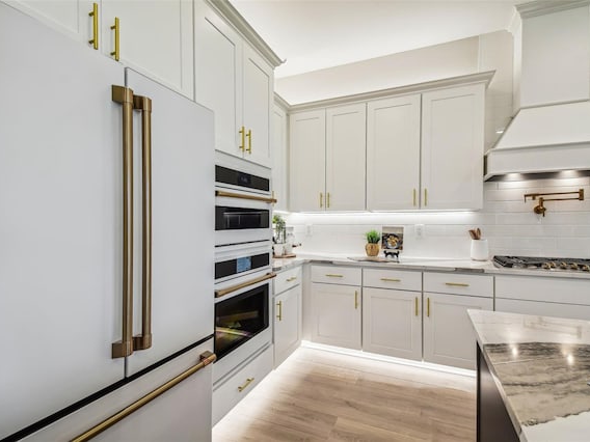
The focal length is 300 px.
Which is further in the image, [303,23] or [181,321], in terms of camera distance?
[303,23]

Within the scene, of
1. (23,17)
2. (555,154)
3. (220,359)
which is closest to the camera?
(23,17)

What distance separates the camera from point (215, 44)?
5.64ft

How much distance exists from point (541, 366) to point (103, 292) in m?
1.21

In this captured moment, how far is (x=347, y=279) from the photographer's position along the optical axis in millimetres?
2765

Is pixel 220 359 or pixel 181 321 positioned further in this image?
pixel 220 359

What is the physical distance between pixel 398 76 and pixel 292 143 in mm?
1318

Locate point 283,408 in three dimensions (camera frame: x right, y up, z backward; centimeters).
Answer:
(-8, -128, -203)

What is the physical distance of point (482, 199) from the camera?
2.54 m

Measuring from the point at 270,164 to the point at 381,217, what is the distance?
1495 millimetres

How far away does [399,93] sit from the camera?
109 inches

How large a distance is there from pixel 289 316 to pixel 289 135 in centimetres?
191

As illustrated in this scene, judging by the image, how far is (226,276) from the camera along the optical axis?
169 centimetres

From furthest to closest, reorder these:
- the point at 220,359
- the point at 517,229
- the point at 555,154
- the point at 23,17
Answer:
the point at 517,229
the point at 555,154
the point at 220,359
the point at 23,17

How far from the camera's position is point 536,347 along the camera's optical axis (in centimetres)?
88

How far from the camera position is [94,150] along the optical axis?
82cm

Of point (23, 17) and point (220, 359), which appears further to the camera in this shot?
point (220, 359)

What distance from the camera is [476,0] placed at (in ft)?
7.27

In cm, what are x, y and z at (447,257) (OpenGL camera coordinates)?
(152, -37, -290)

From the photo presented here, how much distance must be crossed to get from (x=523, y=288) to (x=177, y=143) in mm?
2529

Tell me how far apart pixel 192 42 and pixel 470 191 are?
240 centimetres

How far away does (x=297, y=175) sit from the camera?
3256 mm

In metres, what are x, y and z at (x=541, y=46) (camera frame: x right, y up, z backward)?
(1.96, 1.39, -2.29)
